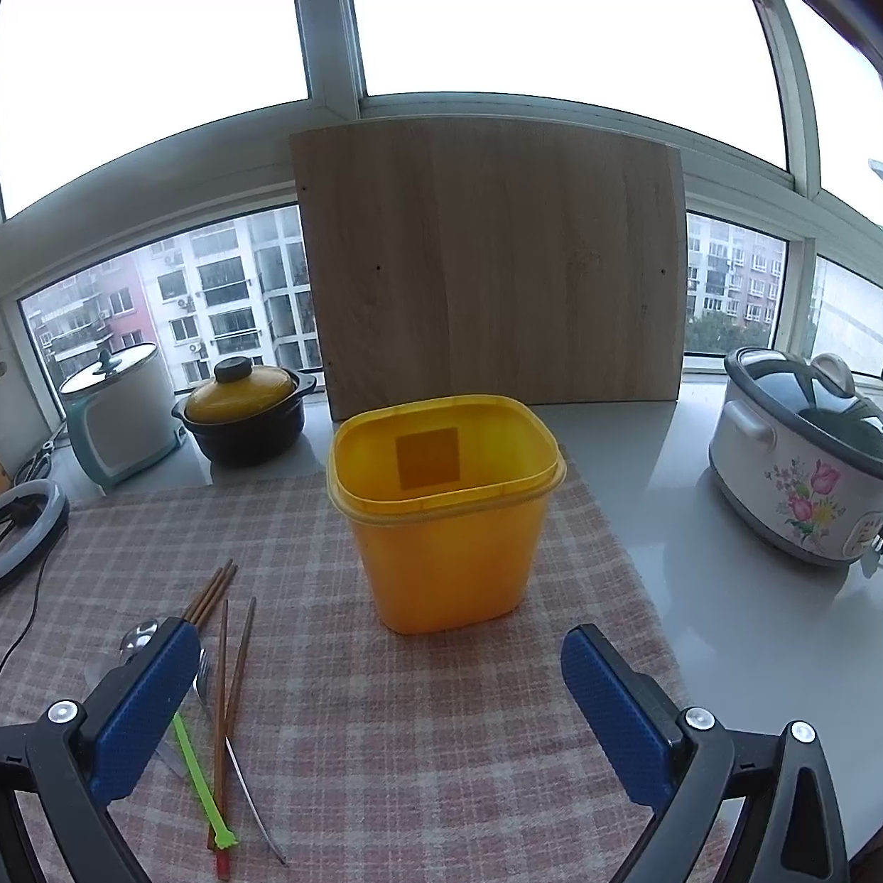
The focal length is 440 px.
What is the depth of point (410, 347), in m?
0.561
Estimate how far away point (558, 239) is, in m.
0.472
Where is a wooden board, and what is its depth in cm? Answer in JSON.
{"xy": [513, 258], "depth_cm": 49.0}
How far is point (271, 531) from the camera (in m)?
0.444
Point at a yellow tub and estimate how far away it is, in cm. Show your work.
Location: (454, 469)
Endpoints: (430, 400), (477, 622)
Size in the image = sqrt((477 - 430)**2 + (622 - 400)**2) = 227 px
Physical size ~ 17.2 cm
Depth = focal length * physical size / size in the image = 440 * 17.2 / 227 = 33.3 cm
